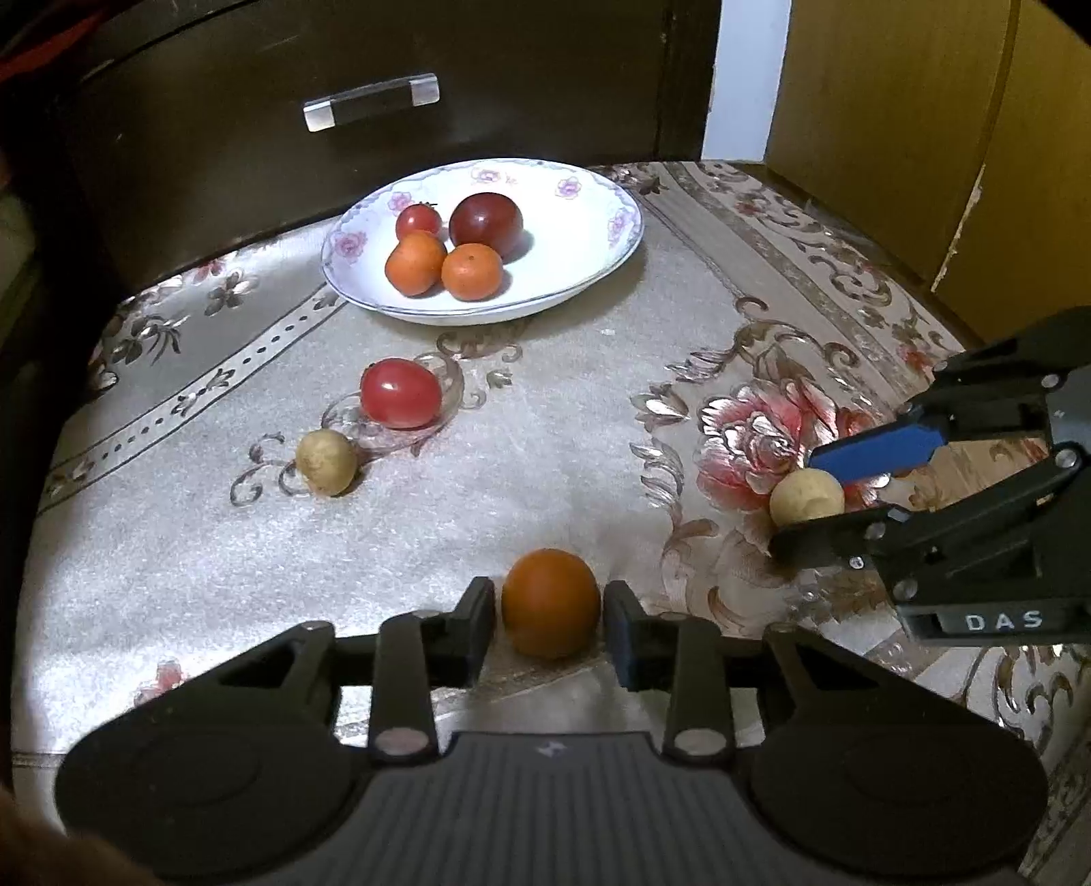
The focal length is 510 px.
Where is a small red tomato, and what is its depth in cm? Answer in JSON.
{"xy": [399, 392], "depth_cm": 19.8}
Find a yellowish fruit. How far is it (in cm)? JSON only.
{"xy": [809, 493], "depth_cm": 16.5}
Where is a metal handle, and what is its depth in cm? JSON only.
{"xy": [414, 90], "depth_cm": 25.4}
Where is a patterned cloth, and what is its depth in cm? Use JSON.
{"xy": [626, 426], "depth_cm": 21.4}
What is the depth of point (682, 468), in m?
0.201
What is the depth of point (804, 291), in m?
0.271
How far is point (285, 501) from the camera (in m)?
0.192
